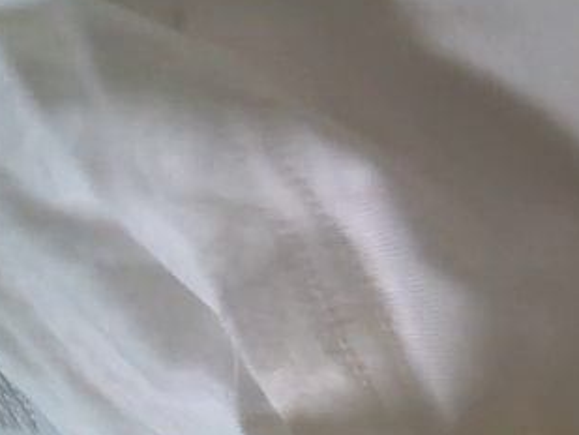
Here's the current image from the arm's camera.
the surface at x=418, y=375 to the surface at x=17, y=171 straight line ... 5 inches
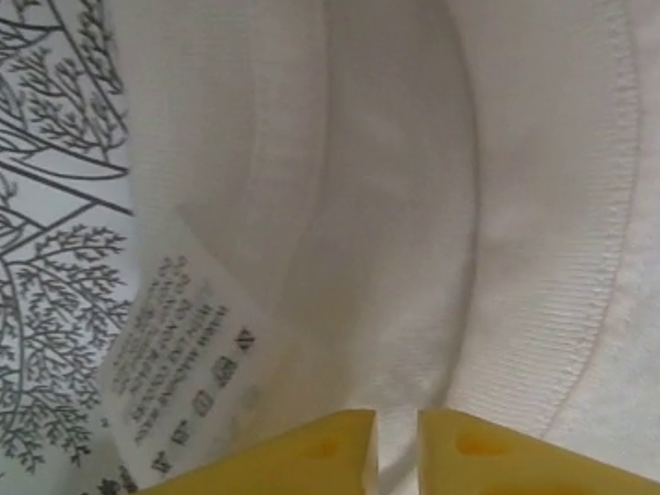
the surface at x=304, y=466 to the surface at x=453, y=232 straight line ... 2 inches
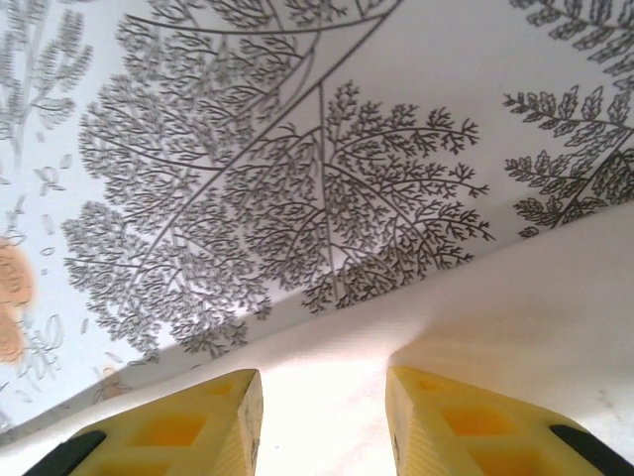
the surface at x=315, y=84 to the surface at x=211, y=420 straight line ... 3 inches
